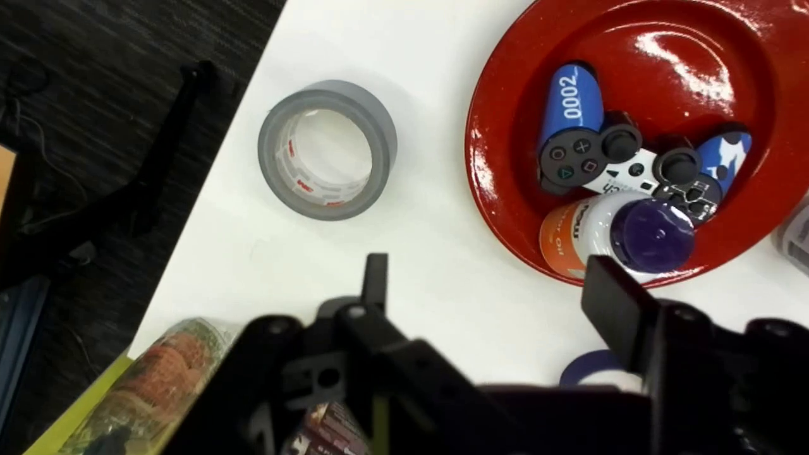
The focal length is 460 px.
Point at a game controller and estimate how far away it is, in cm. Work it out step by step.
Pixel: (594, 157)
Edges: (544, 118), (726, 190)
Size in the image = sqrt((726 - 544)^2 + (190 - 118)^2) = 196 px
Physical size ≈ 14.1 cm
Depth = focal length * physical size / size in the image = 460 * 14.1 / 196 = 33.1 cm
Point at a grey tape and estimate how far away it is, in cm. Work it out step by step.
Pixel: (330, 203)
Edges: (267, 183), (392, 120)
Size in the image = sqrt((392 - 267)^2 + (183 - 120)^2) = 140 px
Physical size ≈ 11.0 cm
Depth = focal length * physical size / size in the image = 460 * 11.0 / 140 = 36.1 cm
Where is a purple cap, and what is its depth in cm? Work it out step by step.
Pixel: (653, 228)
Edges: (652, 198), (652, 272)
Size in the image = 272 - 198 = 74 px
Physical size ≈ 4.4 cm
Depth = focal length * physical size / size in the image = 460 * 4.4 / 74 = 27.4 cm
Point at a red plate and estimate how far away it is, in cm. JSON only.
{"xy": [700, 62], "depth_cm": 33.6}
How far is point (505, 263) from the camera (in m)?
0.428
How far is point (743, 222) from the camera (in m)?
0.364
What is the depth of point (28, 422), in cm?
171.0
